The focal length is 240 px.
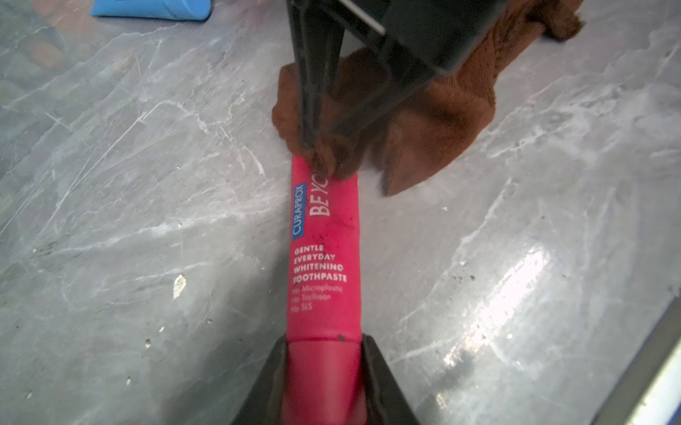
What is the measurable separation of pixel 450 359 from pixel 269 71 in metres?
0.21

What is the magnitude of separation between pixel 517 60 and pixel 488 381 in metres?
0.17

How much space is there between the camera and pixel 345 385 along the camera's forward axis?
8.3cm

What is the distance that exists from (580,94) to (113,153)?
325 millimetres

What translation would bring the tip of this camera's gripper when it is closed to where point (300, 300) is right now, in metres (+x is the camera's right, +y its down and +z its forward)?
(-0.012, -0.017, 0.001)

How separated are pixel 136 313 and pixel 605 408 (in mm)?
247

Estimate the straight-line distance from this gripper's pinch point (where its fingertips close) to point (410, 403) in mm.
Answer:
54

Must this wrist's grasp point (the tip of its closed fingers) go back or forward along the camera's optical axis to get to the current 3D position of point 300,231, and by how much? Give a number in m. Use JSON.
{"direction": "forward", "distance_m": 0.018}

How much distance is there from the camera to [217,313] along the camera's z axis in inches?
5.61

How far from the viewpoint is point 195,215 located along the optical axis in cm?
16.3

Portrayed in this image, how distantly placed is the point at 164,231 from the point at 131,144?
0.271ft

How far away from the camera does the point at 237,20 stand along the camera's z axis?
20.5 cm

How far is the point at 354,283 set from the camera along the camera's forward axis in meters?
0.10

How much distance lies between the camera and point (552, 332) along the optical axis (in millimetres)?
110

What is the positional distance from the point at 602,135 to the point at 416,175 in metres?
0.10

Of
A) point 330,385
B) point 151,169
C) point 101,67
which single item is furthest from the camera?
point 101,67

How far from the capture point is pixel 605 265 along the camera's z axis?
0.370 ft

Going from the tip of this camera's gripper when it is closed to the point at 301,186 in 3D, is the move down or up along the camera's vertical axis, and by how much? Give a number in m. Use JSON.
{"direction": "up", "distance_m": 0.064}

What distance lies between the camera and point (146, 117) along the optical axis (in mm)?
196

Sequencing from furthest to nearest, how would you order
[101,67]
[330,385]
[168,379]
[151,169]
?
[101,67]
[151,169]
[168,379]
[330,385]

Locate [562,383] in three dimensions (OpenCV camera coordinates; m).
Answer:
(0.102, 0.070, 0.105)

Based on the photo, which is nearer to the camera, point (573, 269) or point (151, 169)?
point (573, 269)

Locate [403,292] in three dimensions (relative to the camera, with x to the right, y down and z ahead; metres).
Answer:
(0.038, 0.040, 0.126)

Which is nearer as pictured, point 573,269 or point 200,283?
point 573,269

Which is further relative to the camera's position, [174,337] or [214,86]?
[214,86]

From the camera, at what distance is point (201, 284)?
0.15 m

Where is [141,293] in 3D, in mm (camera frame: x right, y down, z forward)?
(-125, 49, 156)
